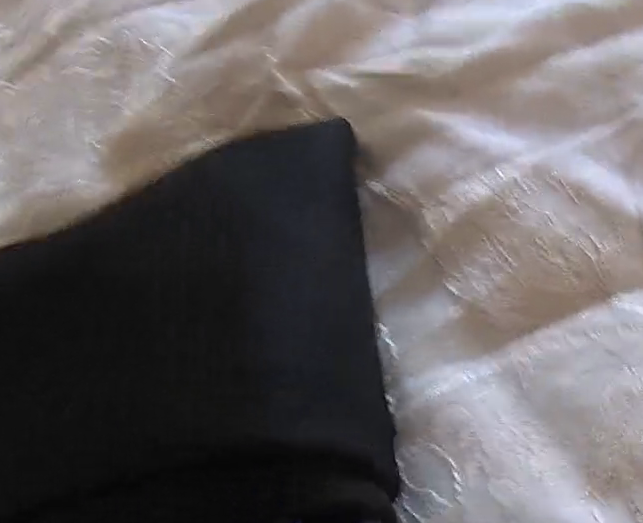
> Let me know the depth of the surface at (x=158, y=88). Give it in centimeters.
28.2 centimeters.
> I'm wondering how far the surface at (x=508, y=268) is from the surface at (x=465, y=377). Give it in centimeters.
3.4 centimeters.
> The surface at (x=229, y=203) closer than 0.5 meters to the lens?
Yes.
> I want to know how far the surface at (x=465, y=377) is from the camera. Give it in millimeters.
193 millimeters.
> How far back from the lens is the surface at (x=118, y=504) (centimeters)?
18.7 centimeters.
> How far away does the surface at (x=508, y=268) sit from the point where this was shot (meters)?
0.205 meters.
